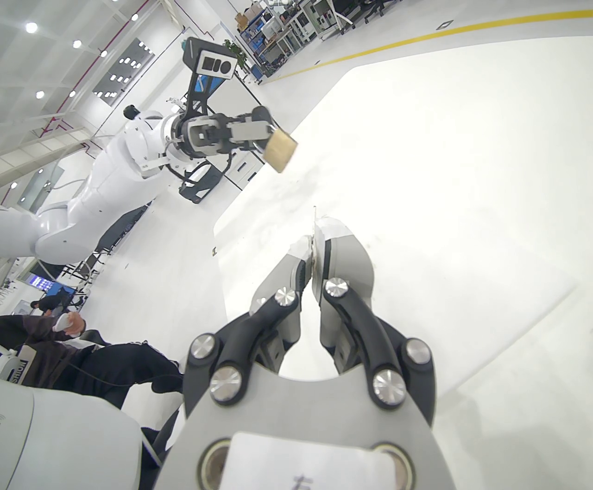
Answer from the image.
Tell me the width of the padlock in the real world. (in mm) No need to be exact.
36 mm
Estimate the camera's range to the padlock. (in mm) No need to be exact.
280 mm
